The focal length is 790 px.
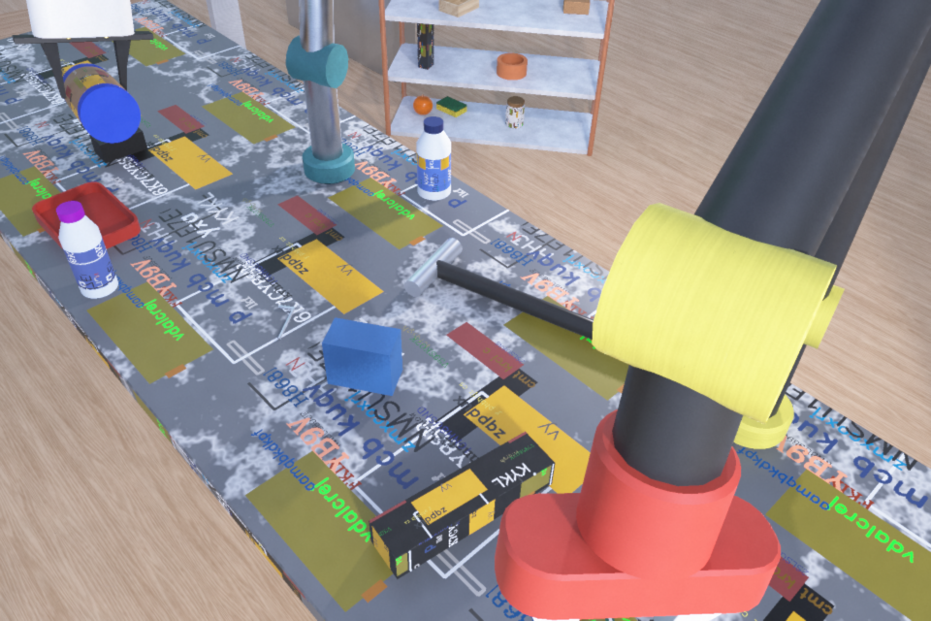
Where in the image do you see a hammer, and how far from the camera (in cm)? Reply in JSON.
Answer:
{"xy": [492, 290], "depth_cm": 105.5}

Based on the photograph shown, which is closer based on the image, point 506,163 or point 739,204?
point 739,204

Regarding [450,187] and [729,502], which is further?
[450,187]

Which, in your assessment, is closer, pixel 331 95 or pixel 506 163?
pixel 331 95

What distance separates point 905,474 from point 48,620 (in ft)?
4.760

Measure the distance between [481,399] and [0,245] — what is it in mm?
1931

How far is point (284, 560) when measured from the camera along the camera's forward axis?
0.783 meters

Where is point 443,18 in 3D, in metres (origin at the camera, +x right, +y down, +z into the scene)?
(-0.068, -0.913, 2.479)

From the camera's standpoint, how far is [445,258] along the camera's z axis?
1.101 metres

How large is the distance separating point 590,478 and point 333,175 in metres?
0.985

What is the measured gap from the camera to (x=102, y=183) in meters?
1.257

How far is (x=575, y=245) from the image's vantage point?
2.333 m

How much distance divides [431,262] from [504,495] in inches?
15.38

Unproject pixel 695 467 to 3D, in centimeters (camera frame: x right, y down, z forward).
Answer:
(9.3, 6.3, 32.0)

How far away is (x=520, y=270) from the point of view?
112.0cm

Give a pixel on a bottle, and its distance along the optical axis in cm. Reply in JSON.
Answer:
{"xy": [101, 103], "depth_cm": 74.3}

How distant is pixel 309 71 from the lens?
1144 mm

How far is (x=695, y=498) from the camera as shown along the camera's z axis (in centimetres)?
32.1

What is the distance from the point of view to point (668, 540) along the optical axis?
331 millimetres
